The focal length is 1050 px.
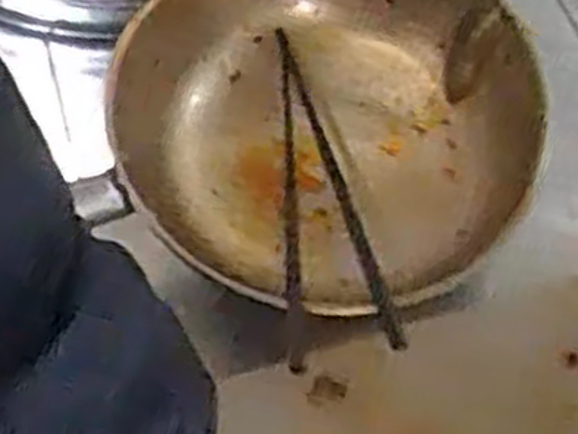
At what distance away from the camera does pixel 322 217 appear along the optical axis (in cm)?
59.8

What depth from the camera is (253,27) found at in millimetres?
634

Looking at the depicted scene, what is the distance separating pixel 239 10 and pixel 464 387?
0.257 meters

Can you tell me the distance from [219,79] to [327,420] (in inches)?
8.88

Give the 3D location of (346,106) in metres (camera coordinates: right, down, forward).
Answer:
(0.035, -0.067, 0.627)

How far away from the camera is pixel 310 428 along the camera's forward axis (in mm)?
526

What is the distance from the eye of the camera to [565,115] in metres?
0.631

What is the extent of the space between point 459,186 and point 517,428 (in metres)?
0.135

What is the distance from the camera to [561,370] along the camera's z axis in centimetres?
53.6

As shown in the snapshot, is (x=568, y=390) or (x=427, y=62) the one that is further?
(x=427, y=62)

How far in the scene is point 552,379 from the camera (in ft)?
1.754

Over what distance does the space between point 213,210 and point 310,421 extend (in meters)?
0.136

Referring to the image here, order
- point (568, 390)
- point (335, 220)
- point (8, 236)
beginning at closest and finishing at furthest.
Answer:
point (8, 236) → point (568, 390) → point (335, 220)

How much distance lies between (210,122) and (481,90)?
0.163 meters

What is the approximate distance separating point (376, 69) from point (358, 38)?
2.1 centimetres

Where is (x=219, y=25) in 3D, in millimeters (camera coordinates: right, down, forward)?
(-42, -116, 631)

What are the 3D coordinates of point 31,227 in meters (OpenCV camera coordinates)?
(-0.087, 0.003, 0.359)

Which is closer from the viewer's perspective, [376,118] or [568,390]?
[568,390]

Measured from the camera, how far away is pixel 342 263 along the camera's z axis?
1.906 ft

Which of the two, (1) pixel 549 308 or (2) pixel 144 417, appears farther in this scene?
(1) pixel 549 308

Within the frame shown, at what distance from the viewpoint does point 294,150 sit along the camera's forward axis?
24.27 inches

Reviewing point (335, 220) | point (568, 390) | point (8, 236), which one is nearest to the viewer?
point (8, 236)

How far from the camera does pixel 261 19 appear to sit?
2.071 ft
